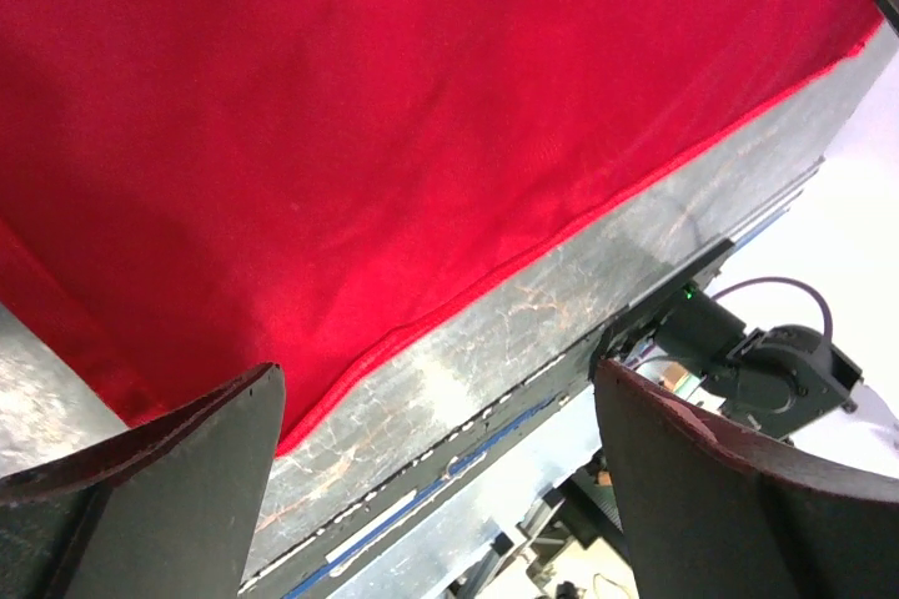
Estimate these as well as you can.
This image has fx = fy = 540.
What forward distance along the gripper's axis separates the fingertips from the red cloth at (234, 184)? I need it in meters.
0.010 meters

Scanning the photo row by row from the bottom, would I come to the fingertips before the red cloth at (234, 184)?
yes

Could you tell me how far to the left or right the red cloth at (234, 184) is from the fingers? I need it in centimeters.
left by 4.2 centimeters

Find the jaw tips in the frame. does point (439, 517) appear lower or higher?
lower

